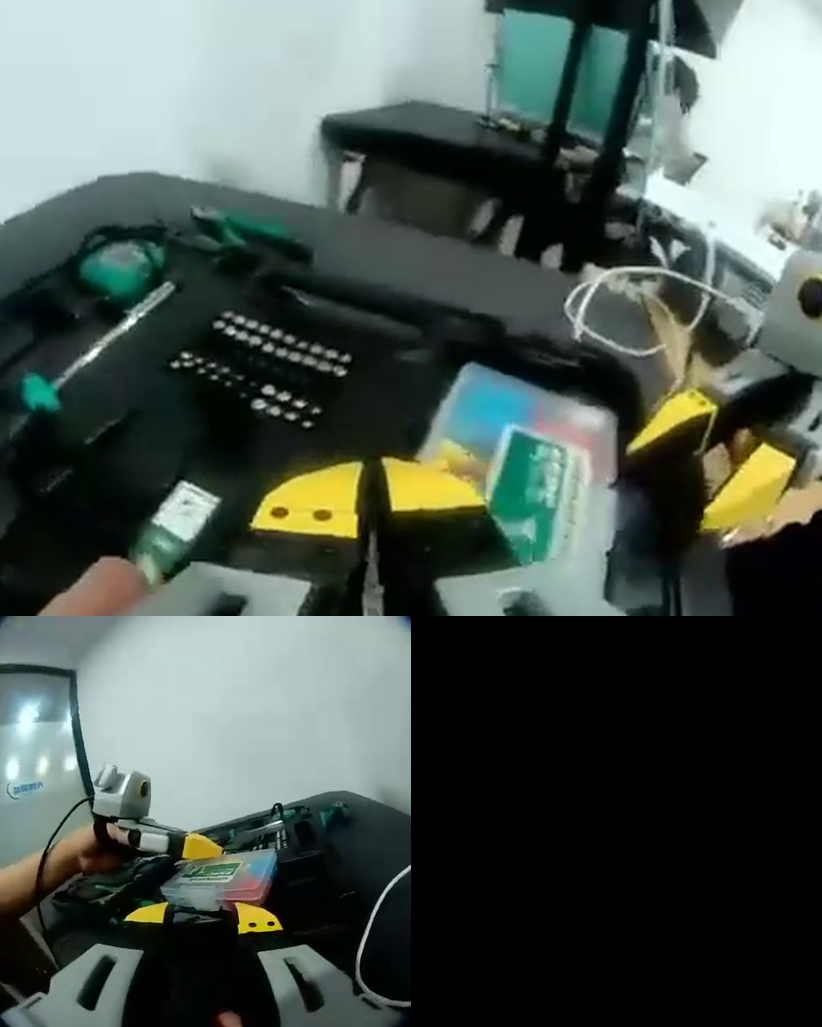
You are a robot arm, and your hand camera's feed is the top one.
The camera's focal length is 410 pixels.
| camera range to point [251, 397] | 168 mm |
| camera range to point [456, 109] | 1646 mm |
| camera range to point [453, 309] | 250 mm |
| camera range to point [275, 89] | 764 mm |
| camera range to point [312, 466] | 145 mm |
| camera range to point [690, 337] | 315 mm |
